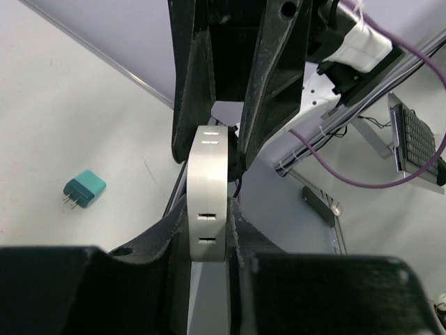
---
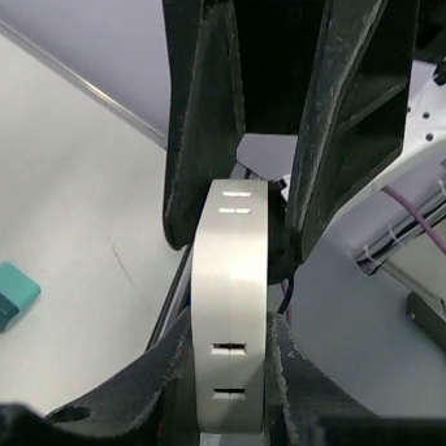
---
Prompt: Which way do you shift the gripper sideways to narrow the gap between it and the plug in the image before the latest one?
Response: left

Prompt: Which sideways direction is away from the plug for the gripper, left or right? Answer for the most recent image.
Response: right

